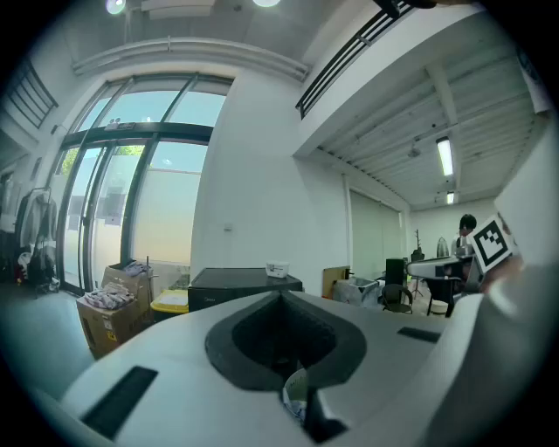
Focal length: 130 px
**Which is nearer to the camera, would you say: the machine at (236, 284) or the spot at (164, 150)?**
The machine at (236, 284).

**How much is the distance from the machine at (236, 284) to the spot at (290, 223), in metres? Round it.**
1.26 m.

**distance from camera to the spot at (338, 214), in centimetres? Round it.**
223 cm.

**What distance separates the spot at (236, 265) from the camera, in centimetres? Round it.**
143 cm.

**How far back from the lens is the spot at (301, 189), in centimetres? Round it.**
195 cm.

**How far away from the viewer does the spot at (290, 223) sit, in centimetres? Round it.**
179 cm.

